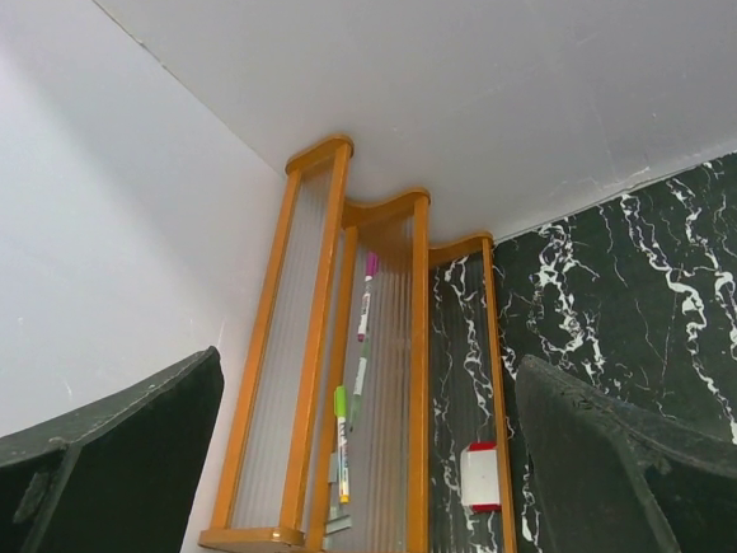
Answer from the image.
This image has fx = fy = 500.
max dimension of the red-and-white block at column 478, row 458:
8.0 centimeters
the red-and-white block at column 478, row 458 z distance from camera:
61.7 centimeters
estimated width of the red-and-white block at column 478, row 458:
4.4 centimeters
